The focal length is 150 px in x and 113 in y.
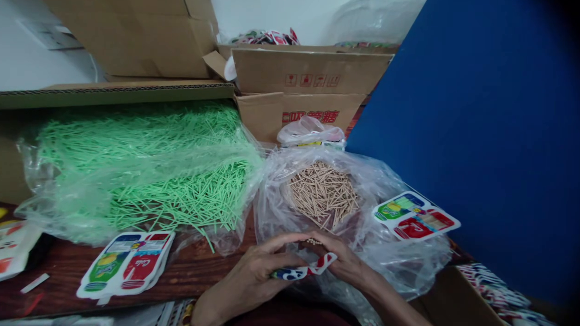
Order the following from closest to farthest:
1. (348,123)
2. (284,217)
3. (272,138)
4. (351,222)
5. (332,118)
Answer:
(284,217) < (351,222) < (272,138) < (332,118) < (348,123)

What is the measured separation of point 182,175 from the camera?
414 mm

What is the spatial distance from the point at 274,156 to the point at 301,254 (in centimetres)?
32.3

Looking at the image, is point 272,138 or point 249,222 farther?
point 272,138

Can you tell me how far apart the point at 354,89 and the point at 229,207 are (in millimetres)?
681

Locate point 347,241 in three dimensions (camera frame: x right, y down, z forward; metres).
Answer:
(0.139, 0.254, 0.358)

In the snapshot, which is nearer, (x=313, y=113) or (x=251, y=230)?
(x=251, y=230)

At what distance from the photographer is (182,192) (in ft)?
1.349

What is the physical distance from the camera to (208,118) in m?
0.446

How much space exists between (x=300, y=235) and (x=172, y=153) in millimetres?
431

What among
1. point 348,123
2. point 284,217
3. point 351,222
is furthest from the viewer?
point 348,123

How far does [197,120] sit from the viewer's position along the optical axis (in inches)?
17.32

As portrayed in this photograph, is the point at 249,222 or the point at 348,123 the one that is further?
the point at 348,123

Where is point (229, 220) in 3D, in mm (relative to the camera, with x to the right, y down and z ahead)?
(-165, 208, 383)

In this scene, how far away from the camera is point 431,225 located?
36.3 centimetres

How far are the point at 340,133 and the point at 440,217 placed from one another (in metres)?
0.394

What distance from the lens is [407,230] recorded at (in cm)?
38.5

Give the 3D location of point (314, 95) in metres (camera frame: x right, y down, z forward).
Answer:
(0.089, -0.324, 0.537)

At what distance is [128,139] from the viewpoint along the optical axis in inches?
14.54

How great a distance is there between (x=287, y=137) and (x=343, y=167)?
0.245 m

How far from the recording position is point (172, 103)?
0.427 meters

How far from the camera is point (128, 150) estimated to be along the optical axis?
0.367 metres

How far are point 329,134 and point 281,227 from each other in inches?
17.20
